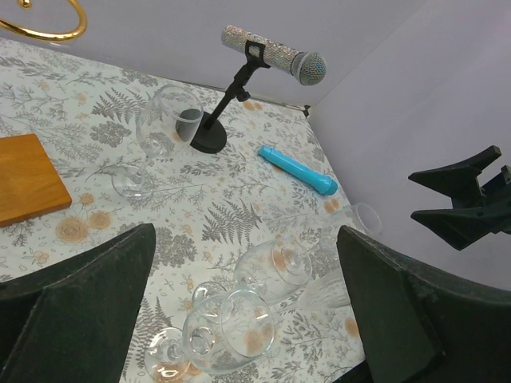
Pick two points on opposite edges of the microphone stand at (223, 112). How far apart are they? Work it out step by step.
Physical span ≈ 24.5 cm
Edge pixels: (201, 151), (263, 43)
Span in pixels = √((263 - 201)² + (151 - 43)²) = 125 px
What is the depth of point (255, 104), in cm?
89.1
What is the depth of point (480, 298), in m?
0.07
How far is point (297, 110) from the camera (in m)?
1.02
